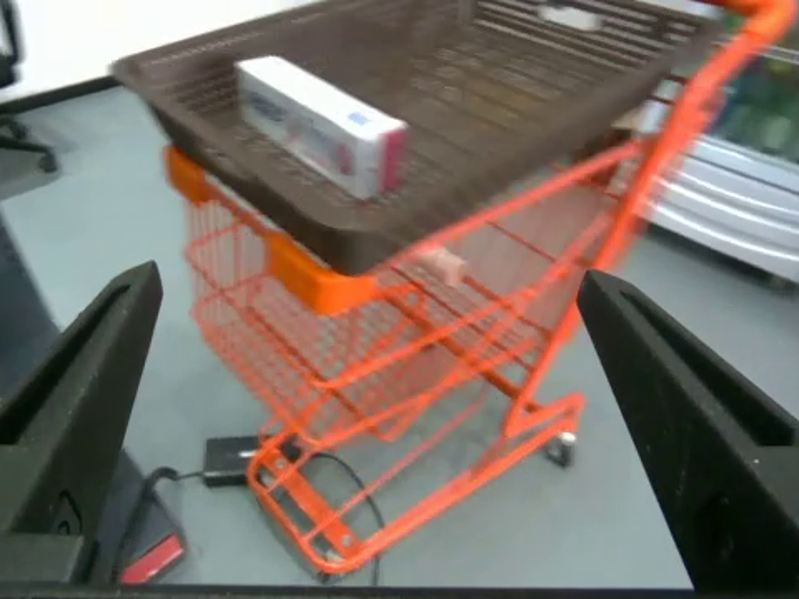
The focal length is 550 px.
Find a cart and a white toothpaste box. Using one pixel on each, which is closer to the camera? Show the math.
Cart: pixel (465, 65), depth ≈ 61.9 cm
White toothpaste box: pixel (343, 135), depth ≈ 42.0 cm
Compare the depths: 42.0 < 61.9
Closer to the camera: white toothpaste box
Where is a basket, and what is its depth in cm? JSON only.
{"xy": [506, 84], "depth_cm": 59.4}
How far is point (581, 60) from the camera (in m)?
0.624
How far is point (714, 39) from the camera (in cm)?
51.7
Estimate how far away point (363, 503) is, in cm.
108.6
